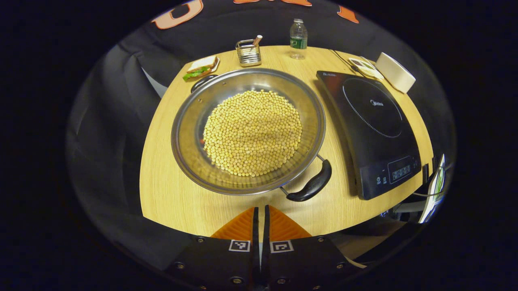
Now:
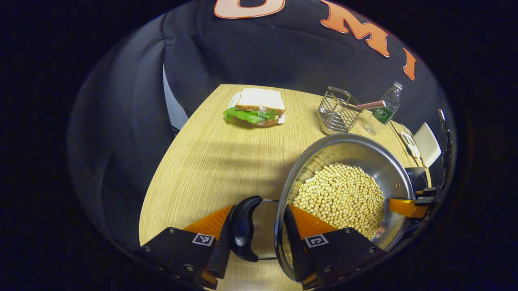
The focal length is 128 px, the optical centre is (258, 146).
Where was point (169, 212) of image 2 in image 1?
[158, 127]
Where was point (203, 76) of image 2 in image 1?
[176, 63]
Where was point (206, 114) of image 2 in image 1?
[177, 82]
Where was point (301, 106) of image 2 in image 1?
[233, 58]
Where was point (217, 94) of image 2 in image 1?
[182, 70]
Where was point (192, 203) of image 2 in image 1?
[168, 117]
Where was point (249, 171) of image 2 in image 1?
hidden
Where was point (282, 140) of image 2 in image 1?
hidden
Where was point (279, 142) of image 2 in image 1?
hidden
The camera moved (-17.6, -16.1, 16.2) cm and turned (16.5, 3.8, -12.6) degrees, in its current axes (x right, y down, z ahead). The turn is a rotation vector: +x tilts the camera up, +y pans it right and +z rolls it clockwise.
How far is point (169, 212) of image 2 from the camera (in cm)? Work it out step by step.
Same point in image 1: (158, 127)
Lens distortion: too large to triangulate
Estimated depth ≈ 13.3 cm
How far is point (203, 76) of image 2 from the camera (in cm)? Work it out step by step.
Same point in image 1: (176, 63)
Lens distortion: too large to triangulate
Estimated depth ≈ 41.8 cm
